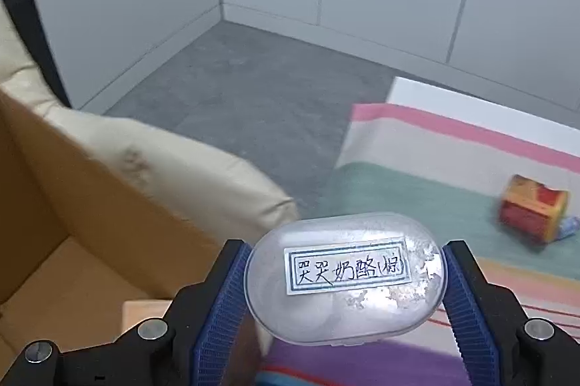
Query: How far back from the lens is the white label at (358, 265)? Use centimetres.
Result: Around 10.4 centimetres.
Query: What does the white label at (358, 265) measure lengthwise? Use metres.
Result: I'd put the white label at (358, 265) at 0.032 metres.
